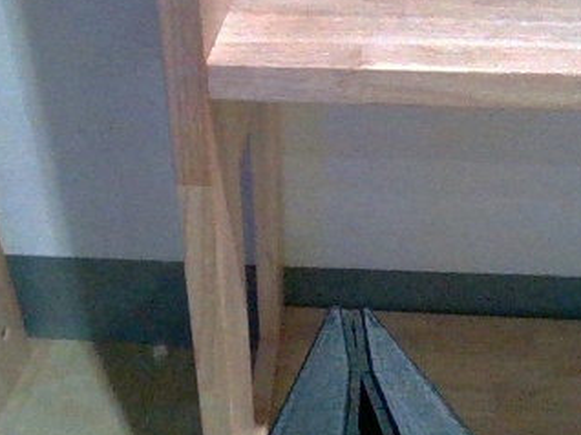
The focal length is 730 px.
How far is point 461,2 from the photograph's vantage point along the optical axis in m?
0.348

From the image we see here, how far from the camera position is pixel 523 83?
28.5 cm

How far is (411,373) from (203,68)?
227 mm

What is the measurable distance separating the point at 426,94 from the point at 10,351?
605 mm

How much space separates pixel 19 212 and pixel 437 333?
0.435 m

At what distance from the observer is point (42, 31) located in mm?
606

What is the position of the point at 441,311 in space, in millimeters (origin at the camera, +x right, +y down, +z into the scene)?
(156, 97, 764)

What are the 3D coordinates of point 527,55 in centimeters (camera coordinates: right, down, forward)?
(9.7, -6.6, 29.5)

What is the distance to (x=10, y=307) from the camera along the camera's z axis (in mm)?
756

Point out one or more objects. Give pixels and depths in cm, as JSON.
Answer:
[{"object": "bare shelf", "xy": [541, 37], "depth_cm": 31.2}]

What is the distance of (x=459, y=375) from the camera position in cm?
69.4

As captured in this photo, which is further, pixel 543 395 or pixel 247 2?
pixel 543 395

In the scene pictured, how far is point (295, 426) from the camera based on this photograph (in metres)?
0.076

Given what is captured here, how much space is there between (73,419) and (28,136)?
28.1 cm

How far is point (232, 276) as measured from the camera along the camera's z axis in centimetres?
38.5

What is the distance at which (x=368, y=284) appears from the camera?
0.750 meters
